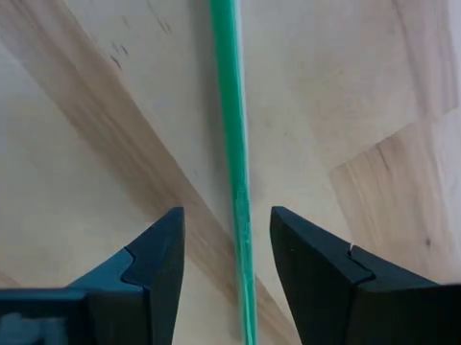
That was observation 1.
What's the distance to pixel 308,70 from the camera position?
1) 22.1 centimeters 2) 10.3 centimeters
2
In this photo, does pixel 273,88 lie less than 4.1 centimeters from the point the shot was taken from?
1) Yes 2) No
2
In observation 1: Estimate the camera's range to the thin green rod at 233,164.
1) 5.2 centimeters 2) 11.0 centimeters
2
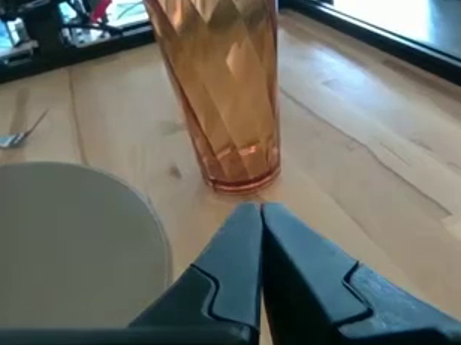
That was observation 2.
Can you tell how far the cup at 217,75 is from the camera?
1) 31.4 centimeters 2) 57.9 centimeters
1
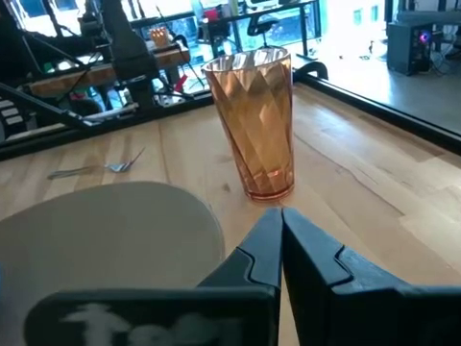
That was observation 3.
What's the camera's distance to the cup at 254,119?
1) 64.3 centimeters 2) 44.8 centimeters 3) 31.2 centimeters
3
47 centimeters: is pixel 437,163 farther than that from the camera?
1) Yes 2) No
2
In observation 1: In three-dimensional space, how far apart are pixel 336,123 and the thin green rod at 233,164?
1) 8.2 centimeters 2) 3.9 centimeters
2
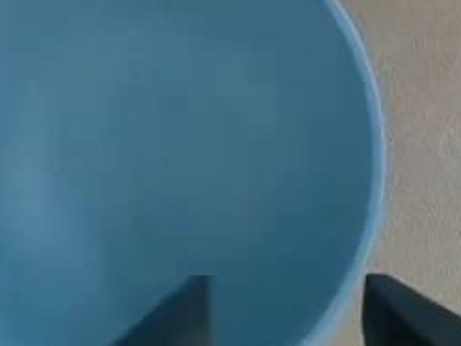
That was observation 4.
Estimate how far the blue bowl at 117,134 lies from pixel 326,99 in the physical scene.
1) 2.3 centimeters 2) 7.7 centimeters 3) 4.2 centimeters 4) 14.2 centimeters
2
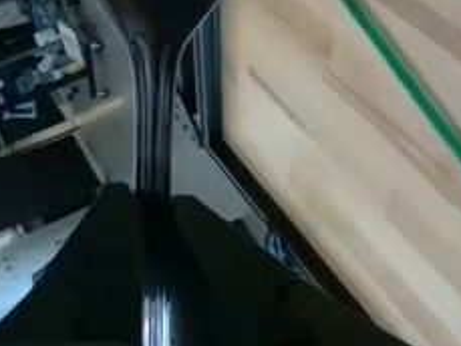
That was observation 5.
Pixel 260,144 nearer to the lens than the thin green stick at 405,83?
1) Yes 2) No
2
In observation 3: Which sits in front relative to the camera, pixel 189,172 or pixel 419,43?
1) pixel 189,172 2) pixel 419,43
1
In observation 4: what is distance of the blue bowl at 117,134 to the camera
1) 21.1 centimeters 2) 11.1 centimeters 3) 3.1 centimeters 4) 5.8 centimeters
1
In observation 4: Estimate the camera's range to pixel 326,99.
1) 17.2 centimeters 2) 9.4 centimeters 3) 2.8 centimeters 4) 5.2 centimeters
1
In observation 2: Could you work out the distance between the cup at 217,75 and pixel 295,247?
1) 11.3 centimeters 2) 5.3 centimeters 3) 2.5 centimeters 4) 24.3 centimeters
4
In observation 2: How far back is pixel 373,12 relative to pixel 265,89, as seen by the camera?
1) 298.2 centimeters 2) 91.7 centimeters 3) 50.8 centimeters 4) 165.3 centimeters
1
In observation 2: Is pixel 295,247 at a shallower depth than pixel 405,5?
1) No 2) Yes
2
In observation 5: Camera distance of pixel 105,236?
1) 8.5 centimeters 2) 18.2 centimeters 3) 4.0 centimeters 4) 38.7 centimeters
1
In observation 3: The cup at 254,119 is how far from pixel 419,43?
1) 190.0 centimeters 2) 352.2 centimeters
2
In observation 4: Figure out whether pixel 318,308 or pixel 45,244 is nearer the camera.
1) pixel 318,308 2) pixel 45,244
1
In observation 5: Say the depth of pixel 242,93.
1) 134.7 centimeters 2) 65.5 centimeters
2
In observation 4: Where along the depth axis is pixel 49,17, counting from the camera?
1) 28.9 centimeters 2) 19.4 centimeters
2
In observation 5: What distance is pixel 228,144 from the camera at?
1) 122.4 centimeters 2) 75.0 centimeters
2
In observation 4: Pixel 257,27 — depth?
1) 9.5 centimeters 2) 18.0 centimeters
2
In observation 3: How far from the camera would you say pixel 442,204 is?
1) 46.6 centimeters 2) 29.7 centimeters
2
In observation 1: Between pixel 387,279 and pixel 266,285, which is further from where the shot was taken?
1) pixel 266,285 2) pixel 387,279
1
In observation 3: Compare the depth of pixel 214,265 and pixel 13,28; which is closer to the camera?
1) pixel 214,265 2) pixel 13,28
1
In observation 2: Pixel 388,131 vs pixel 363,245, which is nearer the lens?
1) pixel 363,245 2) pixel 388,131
1
